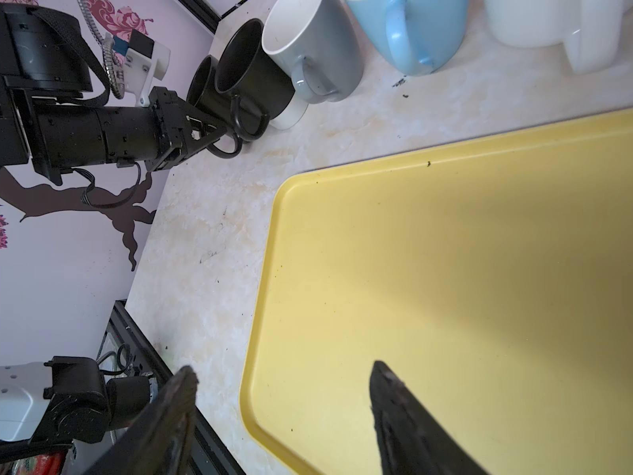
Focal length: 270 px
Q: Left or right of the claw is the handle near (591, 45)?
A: Right.
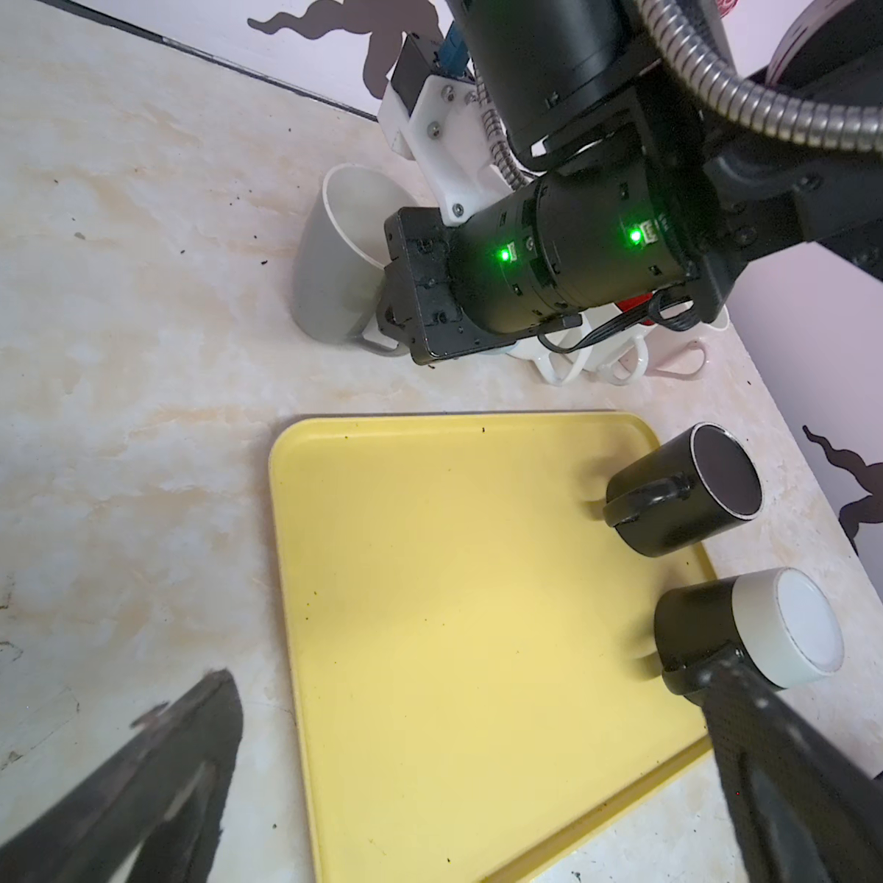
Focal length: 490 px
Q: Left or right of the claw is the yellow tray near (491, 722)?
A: Right.
